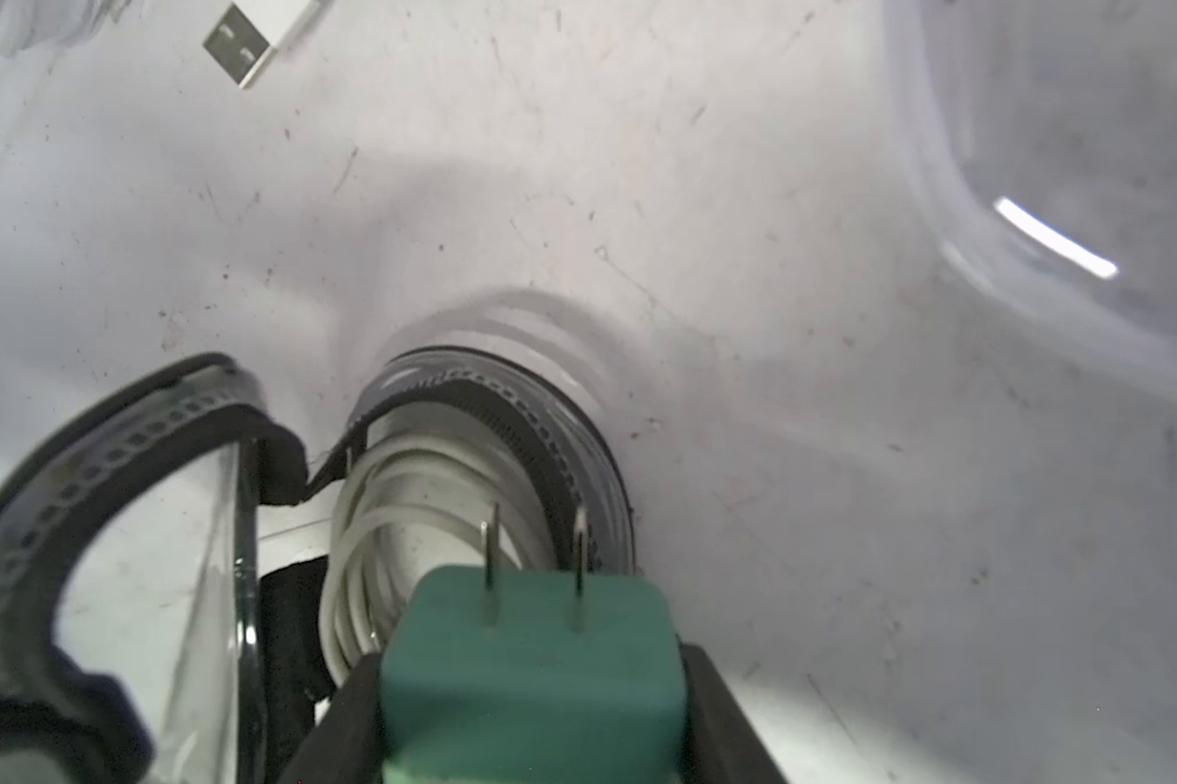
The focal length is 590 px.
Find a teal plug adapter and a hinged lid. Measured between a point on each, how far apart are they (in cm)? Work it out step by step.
Teal plug adapter: at (532, 652), depth ~ 7.7 cm
Hinged lid: at (107, 450), depth ~ 7.5 cm
Gap across the image ~ 6.0 cm
Depth gap = 7.7 - 7.5 = 0.2 cm
Distance = sqrt(gap across the image**2 + depth gap**2) = sqrt(6.0**2 + 0.2**2) = 6.0 cm
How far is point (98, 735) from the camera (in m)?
0.078
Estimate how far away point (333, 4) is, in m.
0.136
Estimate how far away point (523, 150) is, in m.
0.116
